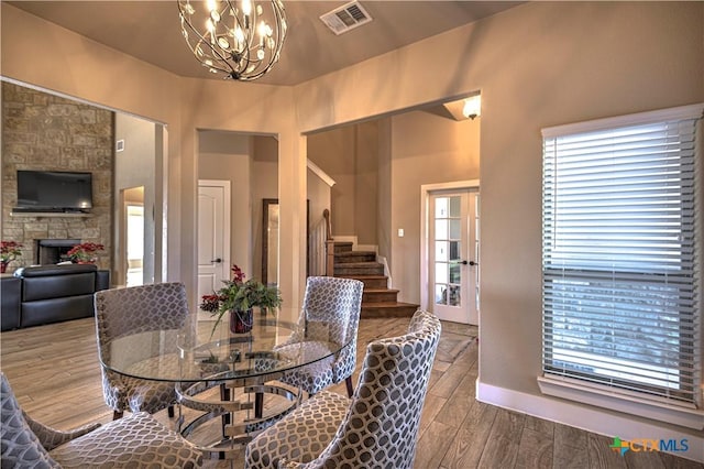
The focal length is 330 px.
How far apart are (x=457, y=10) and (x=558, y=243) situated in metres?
1.92

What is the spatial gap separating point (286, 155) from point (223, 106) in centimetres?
87

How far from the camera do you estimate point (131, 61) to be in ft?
10.7

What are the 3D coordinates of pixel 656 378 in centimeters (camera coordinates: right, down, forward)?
(185, 87, 202)

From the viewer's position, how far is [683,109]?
6.41 ft

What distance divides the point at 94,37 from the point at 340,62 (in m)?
2.19

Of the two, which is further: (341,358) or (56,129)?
(56,129)

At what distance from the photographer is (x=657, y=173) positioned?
6.70 feet

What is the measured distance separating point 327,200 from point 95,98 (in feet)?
13.5

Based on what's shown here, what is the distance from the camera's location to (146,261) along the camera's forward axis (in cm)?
677

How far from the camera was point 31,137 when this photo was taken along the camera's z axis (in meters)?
7.72

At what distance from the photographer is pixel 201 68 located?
349 cm

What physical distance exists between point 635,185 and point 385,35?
2222 millimetres

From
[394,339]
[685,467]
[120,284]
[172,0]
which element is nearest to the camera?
[394,339]

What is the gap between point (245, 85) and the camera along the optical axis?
12.4ft

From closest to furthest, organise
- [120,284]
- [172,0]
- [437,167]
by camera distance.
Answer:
[172,0]
[437,167]
[120,284]

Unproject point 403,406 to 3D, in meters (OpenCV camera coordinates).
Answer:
(0.17, 0.57, 1.10)

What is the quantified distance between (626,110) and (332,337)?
95.8 inches

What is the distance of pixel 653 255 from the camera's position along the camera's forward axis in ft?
6.74

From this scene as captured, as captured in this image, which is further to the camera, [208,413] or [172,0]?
[172,0]

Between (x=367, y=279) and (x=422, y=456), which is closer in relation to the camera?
(x=422, y=456)

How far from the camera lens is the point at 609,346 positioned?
218cm

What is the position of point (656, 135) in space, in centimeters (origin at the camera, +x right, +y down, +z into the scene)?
(187, -60, 204)
